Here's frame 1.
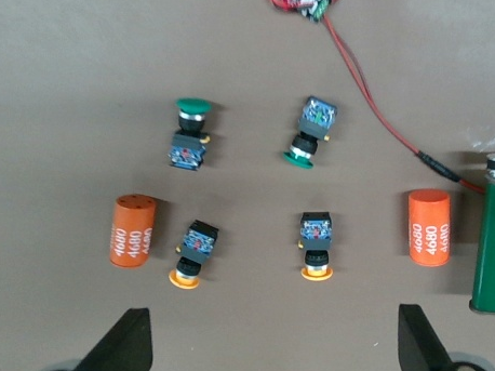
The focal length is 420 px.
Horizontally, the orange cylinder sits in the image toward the left.
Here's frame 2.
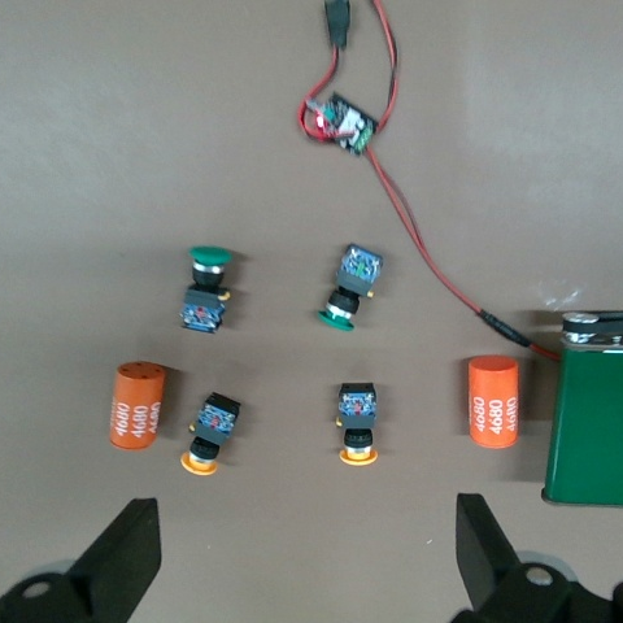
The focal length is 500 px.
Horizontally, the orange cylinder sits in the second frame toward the left.
